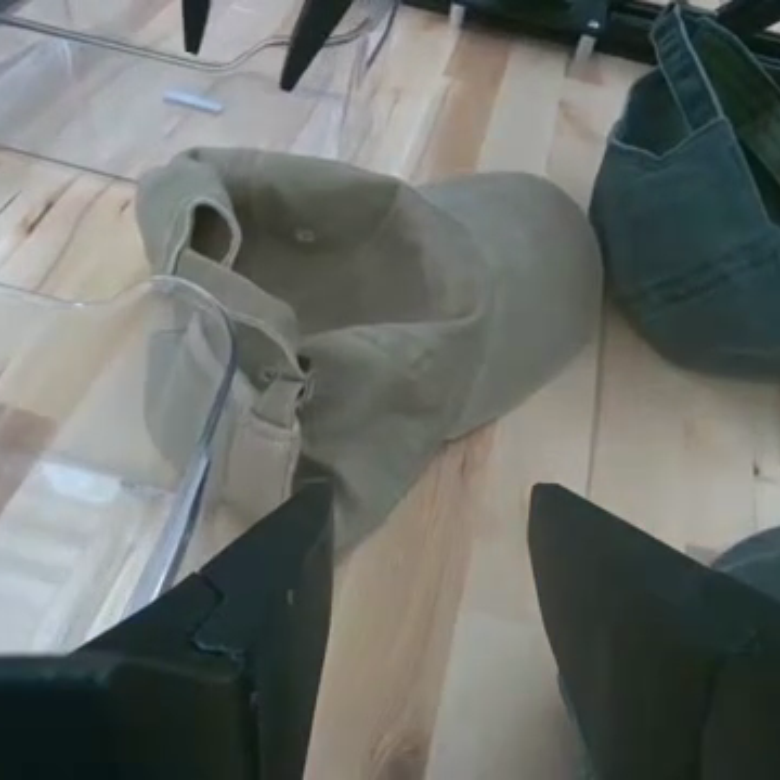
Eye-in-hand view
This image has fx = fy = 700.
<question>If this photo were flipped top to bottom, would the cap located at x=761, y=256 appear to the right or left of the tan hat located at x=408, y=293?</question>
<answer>right</answer>
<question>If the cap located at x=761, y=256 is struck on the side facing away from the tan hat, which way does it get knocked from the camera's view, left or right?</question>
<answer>left</answer>
